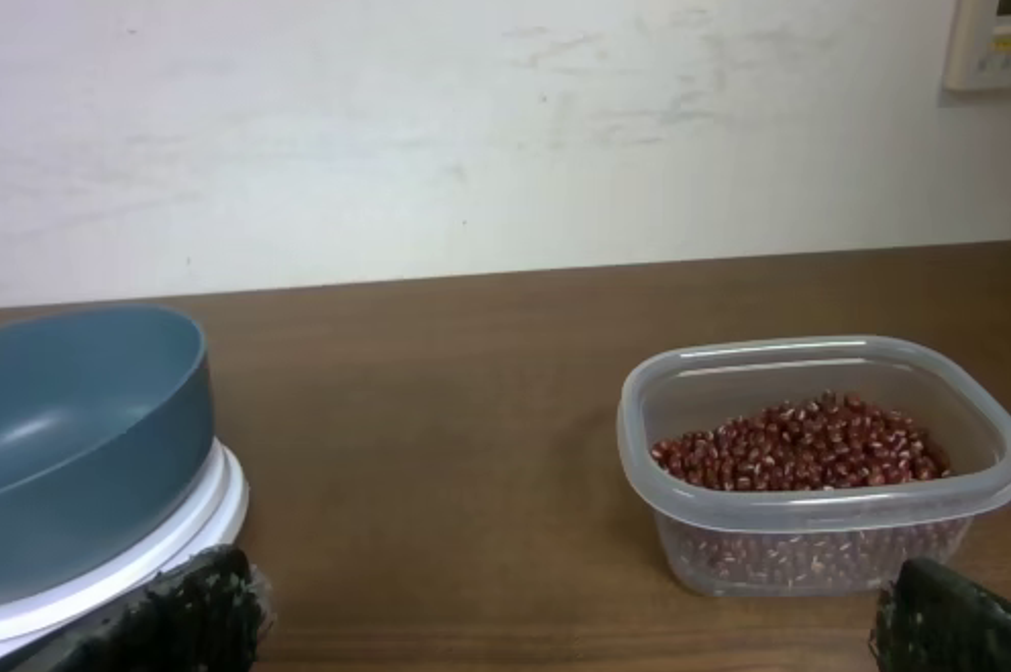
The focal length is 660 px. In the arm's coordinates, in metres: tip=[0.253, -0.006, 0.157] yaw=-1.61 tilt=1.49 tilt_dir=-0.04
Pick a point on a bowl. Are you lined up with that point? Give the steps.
Bowl: pixel (68, 392)
Going straight down, the gripper lands: below the picture
Offset right in the picture: about -0.287 m
Offset up in the picture: about 0.232 m
Picture right, in the arm's axes = (cos(yaw), sin(yaw)) = (cos(-1.61), sin(-1.61)) = (-0.039, -0.999)
Picture up, in the arm's axes = (-sin(yaw), cos(yaw)) = (0.999, -0.039)
Move = offset right * picture right + offset up * picture up = -0.287 * (-0.039, -0.999) + 0.232 * (0.999, -0.039) = (0.243, 0.278) m
Target = tip + move = (0.253, -0.006) + (0.243, 0.278) = (0.496, 0.272) m
Length of the move = sqrt(0.243^2 + 0.278^2) = 0.369 m
Lined up (within 0.02 m)? 0.369 >= 0.02, so no
